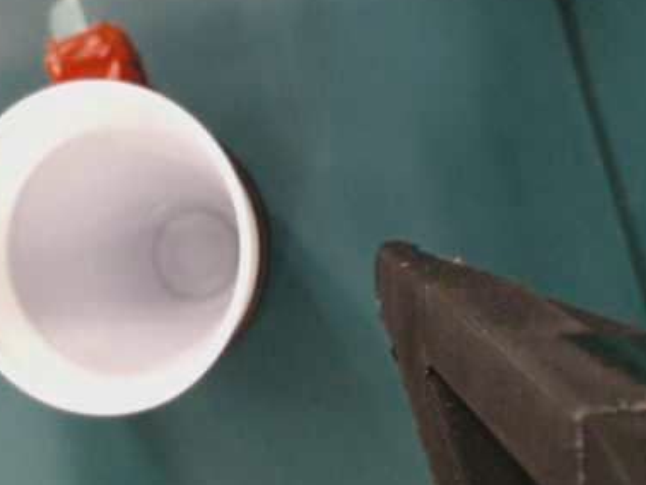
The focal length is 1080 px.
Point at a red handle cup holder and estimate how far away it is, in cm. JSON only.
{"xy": [250, 238], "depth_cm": 25.2}
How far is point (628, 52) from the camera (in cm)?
33.0
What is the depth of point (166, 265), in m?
0.330
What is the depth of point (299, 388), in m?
0.335
